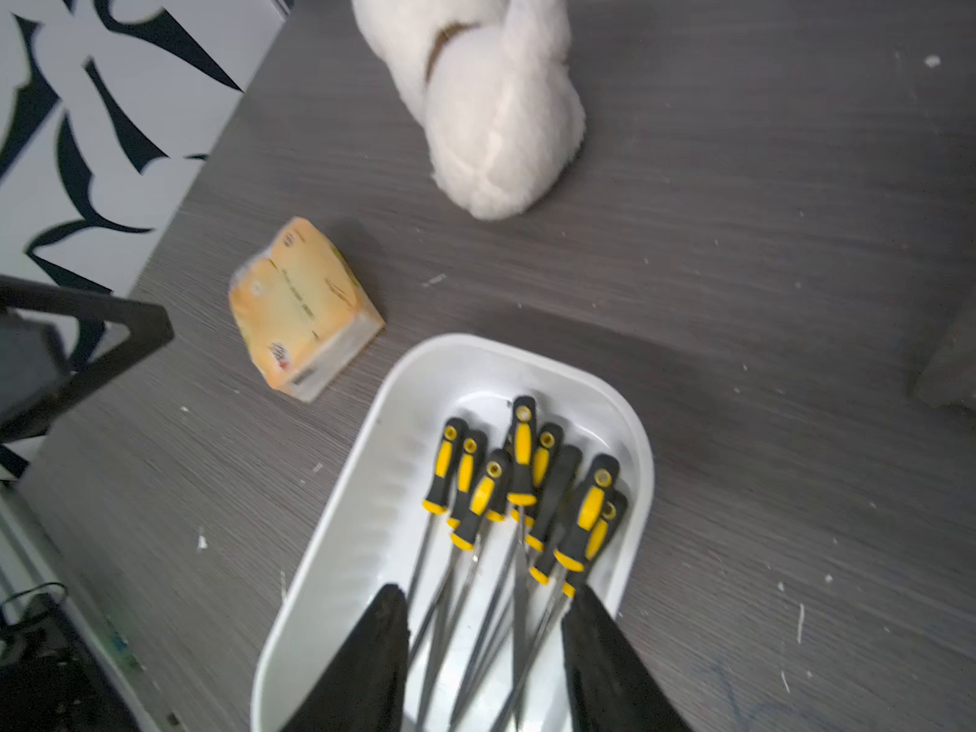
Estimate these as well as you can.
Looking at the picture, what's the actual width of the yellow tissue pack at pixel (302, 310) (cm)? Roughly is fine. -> About 11 cm across.
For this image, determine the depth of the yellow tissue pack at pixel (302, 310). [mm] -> Maybe 332 mm.
